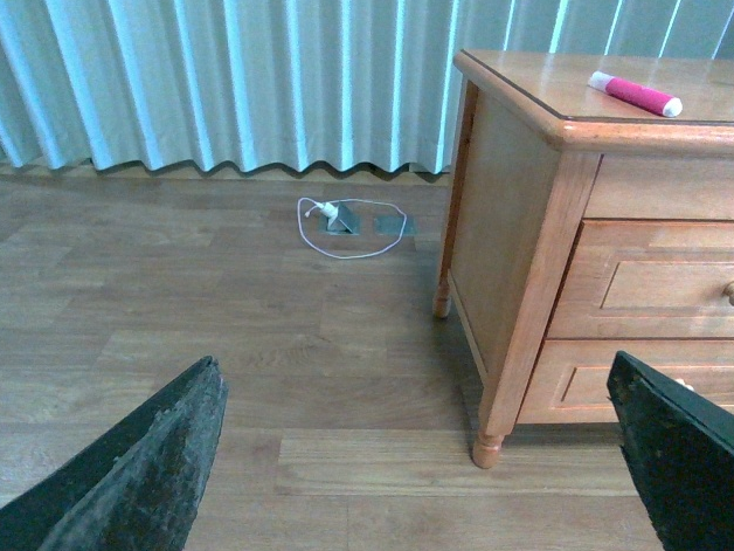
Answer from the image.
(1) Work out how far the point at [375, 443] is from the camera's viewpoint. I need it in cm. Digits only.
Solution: 72
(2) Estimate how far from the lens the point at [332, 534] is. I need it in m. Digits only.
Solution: 0.60
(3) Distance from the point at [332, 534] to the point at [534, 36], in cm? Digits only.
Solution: 135
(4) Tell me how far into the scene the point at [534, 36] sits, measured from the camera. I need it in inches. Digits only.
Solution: 52
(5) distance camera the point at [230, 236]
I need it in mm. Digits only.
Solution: 1241
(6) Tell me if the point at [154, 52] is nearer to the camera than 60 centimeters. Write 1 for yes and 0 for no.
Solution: 0
